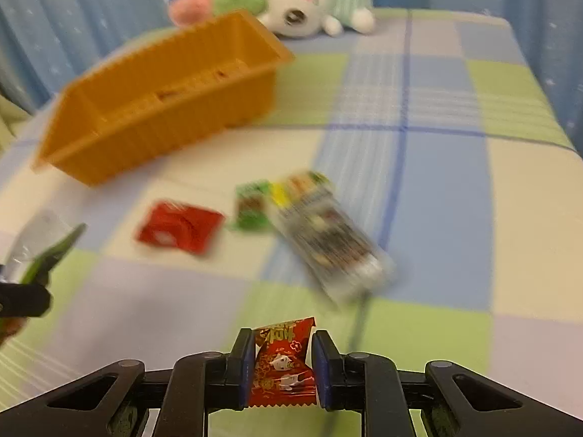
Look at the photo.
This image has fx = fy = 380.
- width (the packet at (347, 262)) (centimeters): 3.9
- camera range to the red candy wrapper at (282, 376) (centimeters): 13.2
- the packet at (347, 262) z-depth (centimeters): 21.3
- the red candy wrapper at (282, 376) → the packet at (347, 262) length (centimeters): 9.6
